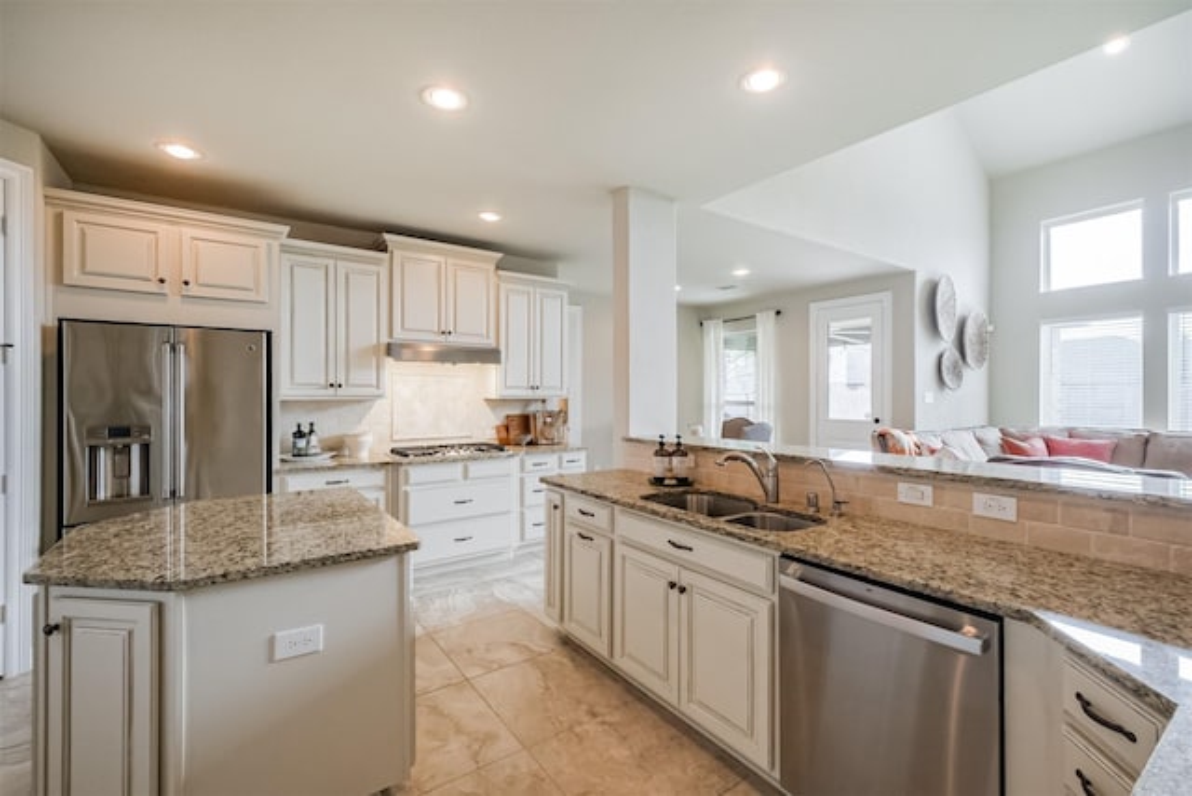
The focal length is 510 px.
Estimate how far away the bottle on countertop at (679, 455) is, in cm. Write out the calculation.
Edges: (677, 433), (682, 484)
Actual span ≈ 26.6 cm
Apparent span = sqrt((682 - 677)^2 + (484 - 433)^2) = 51 px
Depth = focal length * actual span / apparent span = 510 * 26.6 / 51 = 266.0 cm
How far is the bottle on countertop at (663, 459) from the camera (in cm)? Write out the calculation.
Edges: (661, 434), (663, 478)
Actual span ≈ 23.1 cm
Apparent span = sqrt((663 - 661)^2 + (478 - 434)^2) = 44 px
Depth = focal length * actual span / apparent span = 510 * 23.1 / 44 = 267.8 cm
